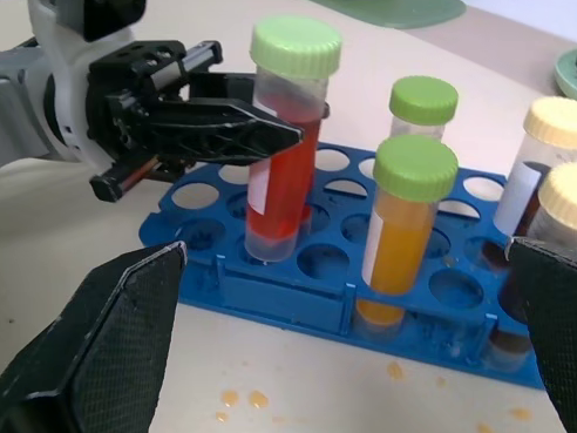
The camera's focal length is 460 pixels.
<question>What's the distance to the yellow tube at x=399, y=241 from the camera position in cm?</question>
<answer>~21.5 centimeters</answer>
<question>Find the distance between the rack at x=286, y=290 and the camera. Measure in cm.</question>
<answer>~24.6 centimeters</answer>
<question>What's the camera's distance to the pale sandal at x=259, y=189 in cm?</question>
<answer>I can't spot any pale sandal.</answer>
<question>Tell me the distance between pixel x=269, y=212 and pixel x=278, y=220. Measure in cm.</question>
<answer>~0.6 centimeters</answer>
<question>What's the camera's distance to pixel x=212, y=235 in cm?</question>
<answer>~27.5 centimeters</answer>
